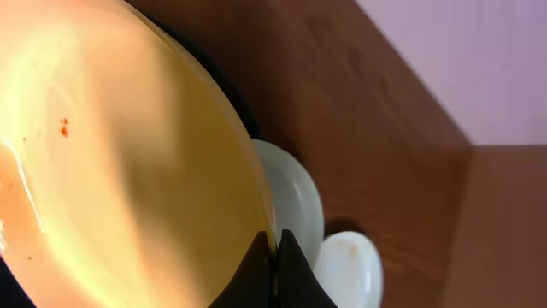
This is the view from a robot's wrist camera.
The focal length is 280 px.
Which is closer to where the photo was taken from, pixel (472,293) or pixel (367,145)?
pixel (367,145)
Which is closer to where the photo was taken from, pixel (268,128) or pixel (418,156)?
pixel (268,128)
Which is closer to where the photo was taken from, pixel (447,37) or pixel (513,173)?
pixel (447,37)
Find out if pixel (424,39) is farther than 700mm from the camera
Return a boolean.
False
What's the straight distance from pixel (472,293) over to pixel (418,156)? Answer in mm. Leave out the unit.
306
